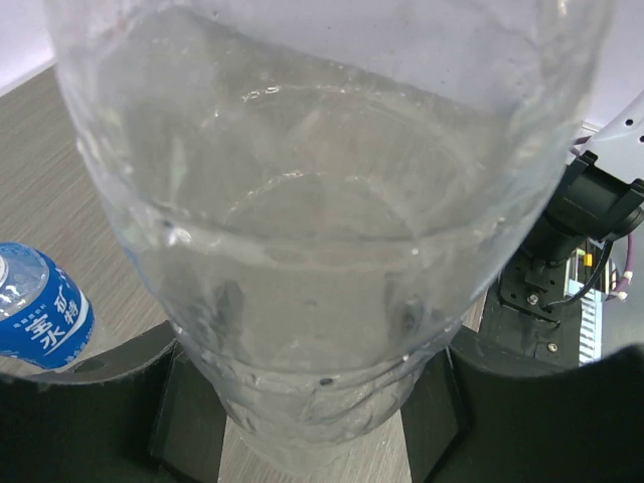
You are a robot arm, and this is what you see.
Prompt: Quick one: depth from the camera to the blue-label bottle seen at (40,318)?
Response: ~22.1 cm

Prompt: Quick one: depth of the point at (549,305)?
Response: ~43.8 cm

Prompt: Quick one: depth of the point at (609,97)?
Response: ~61.1 cm

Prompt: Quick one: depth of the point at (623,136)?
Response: ~33.8 cm

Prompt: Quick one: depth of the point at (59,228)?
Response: ~43.8 cm

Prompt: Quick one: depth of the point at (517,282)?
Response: ~45.3 cm

